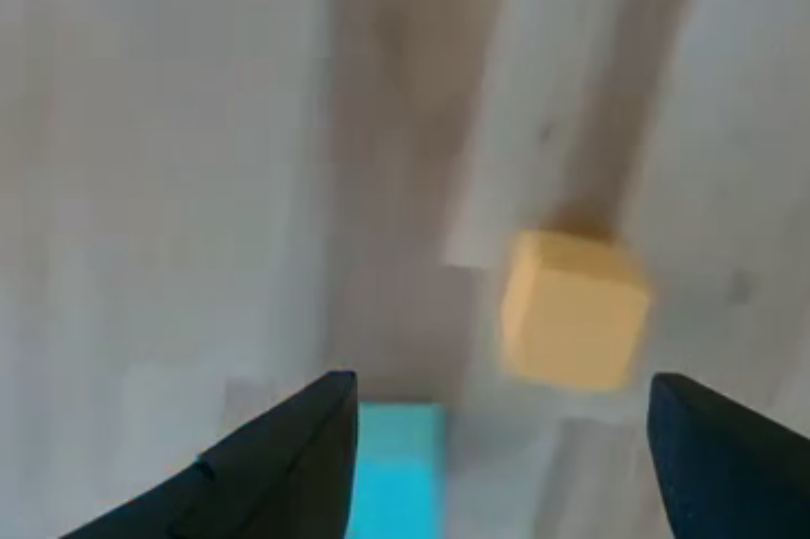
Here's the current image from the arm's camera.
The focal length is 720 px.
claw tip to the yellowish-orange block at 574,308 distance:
6.6cm
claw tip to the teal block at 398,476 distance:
8.5cm
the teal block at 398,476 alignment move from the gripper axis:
left by 2.4cm, down by 5.4cm
